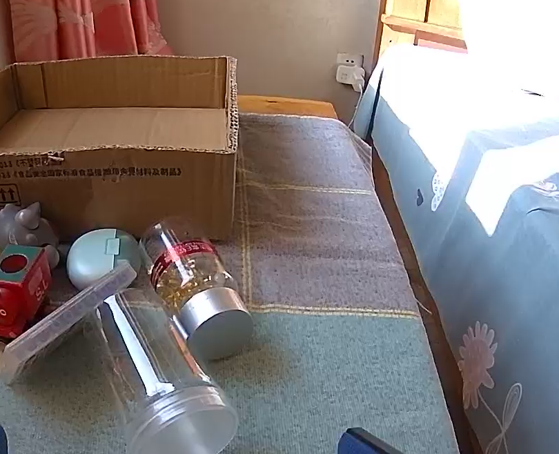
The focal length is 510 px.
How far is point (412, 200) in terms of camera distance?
3.834 ft

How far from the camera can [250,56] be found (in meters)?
1.58

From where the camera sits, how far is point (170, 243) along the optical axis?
1.014 feet

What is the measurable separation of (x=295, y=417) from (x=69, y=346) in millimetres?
144

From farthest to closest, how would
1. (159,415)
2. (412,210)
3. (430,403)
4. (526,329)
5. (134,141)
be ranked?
(412,210) → (526,329) → (134,141) → (430,403) → (159,415)

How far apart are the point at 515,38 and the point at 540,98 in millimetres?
225

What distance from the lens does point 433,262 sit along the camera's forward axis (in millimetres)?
1032

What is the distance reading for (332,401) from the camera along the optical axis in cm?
28.2

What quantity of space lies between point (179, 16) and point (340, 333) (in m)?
1.38

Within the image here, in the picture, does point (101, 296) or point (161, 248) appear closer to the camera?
point (101, 296)

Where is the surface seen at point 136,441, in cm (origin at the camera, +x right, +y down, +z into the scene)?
(-6.2, 9.5, 20.9)

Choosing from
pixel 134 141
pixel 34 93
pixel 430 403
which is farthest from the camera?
pixel 34 93

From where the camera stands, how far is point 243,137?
0.54m

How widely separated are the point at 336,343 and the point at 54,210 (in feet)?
0.72

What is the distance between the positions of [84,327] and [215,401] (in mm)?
128

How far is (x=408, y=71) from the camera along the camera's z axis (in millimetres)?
1276

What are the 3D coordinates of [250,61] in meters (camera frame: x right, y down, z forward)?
(-0.076, -0.532, 1.589)

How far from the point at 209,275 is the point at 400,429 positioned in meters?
0.14

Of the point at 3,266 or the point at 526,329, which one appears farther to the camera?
the point at 526,329

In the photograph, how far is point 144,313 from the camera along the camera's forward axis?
0.32 metres

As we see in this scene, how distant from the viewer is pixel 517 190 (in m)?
0.78

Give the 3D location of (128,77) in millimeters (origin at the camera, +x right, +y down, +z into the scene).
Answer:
(-160, -170, 538)
